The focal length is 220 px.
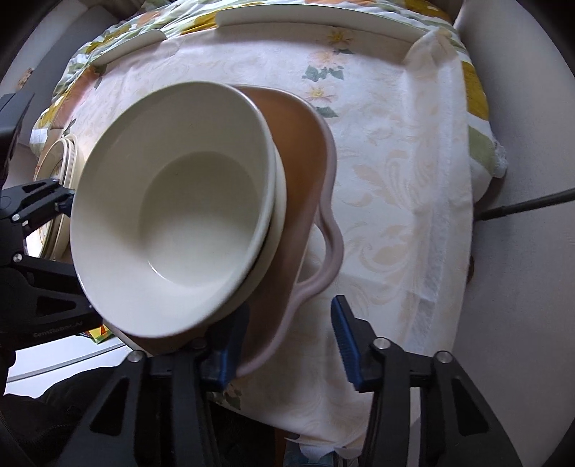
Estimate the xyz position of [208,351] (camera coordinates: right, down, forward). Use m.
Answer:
(-0.029, 0.039, 0.071)

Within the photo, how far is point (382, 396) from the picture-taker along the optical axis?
0.168 ft

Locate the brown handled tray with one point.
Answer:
(306, 172)

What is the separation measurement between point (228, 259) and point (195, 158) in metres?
0.062

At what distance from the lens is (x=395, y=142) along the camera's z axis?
141mm

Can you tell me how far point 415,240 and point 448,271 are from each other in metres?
0.039

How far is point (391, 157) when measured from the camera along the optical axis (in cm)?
14.1

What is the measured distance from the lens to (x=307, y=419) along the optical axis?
130 millimetres

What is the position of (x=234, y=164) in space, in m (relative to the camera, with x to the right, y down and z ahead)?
(-0.030, -0.045, 0.114)

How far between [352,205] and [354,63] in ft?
0.487

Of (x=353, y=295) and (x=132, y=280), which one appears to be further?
(x=353, y=295)

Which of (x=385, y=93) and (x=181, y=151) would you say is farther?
(x=385, y=93)

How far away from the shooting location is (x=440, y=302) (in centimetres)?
9.7

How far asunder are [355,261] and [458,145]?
3.93 inches

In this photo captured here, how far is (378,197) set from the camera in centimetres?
14.0

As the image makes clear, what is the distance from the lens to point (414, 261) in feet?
0.421

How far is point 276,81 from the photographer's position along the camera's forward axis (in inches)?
6.21
